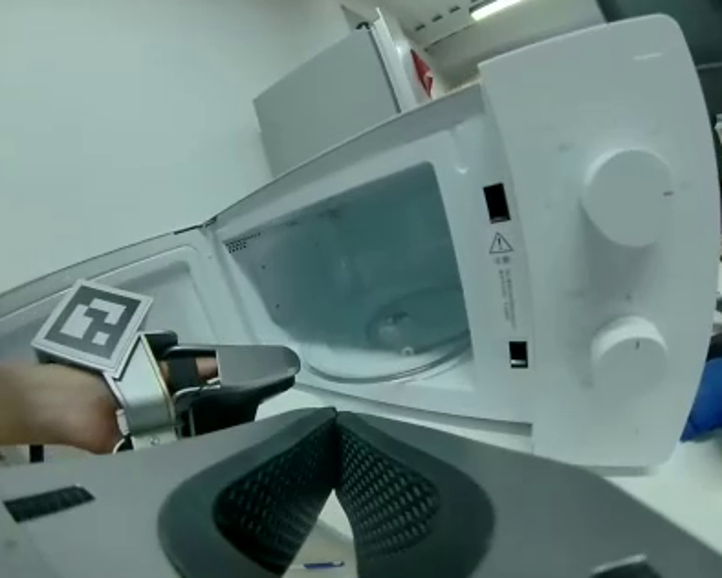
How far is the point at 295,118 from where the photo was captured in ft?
2.72

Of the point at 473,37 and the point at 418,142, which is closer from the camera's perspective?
the point at 418,142

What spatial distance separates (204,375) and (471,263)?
7.73 inches

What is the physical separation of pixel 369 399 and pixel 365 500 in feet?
0.74

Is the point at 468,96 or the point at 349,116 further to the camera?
the point at 349,116

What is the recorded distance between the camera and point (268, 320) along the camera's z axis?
38.9 cm

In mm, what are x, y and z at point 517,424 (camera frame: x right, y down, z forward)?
(136, 118, 213)

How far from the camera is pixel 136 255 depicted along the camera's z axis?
0.831 feet

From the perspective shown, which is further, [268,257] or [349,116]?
[349,116]

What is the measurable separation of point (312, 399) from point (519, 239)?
0.30m

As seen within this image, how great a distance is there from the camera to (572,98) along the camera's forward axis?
8.6 centimetres

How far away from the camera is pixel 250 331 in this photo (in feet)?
1.19

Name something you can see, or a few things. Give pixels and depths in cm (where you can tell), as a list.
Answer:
- warning triangle [499,243]: 16.1 cm
- microwave [620,101]

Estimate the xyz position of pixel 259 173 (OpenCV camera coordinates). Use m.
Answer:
(-0.394, -0.450, 0.984)

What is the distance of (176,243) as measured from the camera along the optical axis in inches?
11.48

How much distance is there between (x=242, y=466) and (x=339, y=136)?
893 mm

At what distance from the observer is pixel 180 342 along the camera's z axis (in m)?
0.30

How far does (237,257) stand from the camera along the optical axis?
349 millimetres
